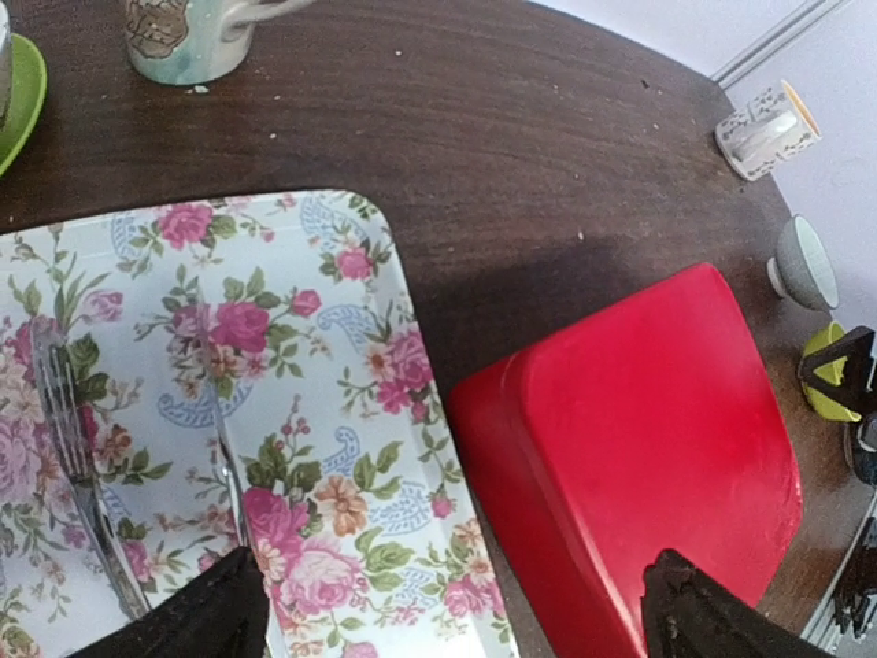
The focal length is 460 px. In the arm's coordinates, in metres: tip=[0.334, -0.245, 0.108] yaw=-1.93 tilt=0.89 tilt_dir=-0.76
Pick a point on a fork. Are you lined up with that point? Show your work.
Fork: pixel (76, 454)
Going straight down, the gripper lands at: (353, 549)
Error right in the image ≈ -0.118 m
Error up in the image ≈ 0.023 m
Image right, in the arm's axes = (cos(yaw), sin(yaw)) = (cos(-1.93), sin(-1.93)) = (-0.352, -0.936)
Image up, in the arm's axes = (-sin(yaw), cos(yaw)) = (0.936, -0.352)
Move = error right × image right + error up × image up = -0.118 × (-0.352, -0.936) + 0.023 × (0.936, -0.352) = (0.063, 0.102) m
New position = tip + move = (0.334, -0.245) + (0.063, 0.102) = (0.397, -0.143) m
Distance to move = √(0.063² + 0.102²) = 0.120 m
Lined up (within 0.02 m)? 0.120 ≥ 0.02, so no
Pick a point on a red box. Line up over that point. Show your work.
Red box: pixel (644, 427)
Going straight down, the gripper lands at: (353, 549)
Error right in the image ≈ 0.101 m
Error up in the image ≈ 0.049 m
Image right, in the arm's axes = (cos(yaw), sin(yaw)) = (cos(-1.93), sin(-1.93)) = (-0.352, -0.936)
Image up, in the arm's axes = (-sin(yaw), cos(yaw)) = (0.936, -0.352)
Move = error right × image right + error up × image up = 0.101 × (-0.352, -0.936) + 0.049 × (0.936, -0.352) = (0.010, -0.112) m
New position = tip + move = (0.334, -0.245) + (0.010, -0.112) = (0.344, -0.357) m
Distance to move = √(0.010² + (-0.112)²) = 0.112 m
Lined up to begin with (within 0.02 m)? 0.112 ≥ 0.02, so no
